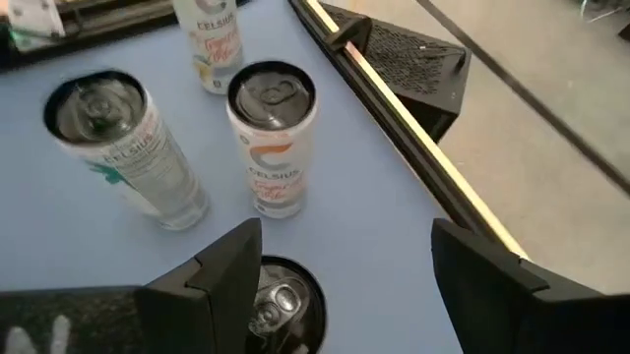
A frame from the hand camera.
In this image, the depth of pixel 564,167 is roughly 1.363 metres.
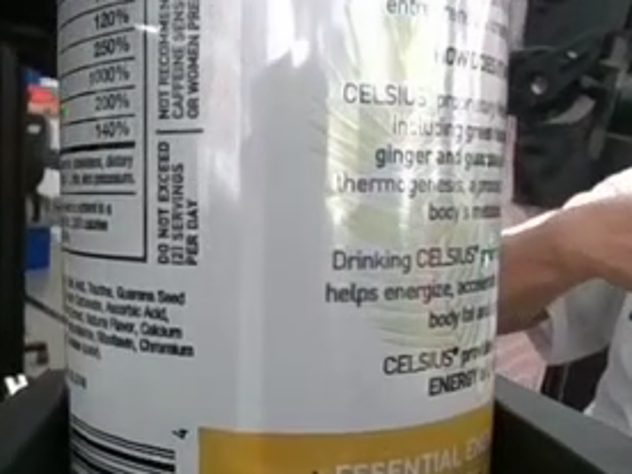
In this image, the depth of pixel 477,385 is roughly 0.087 metres.
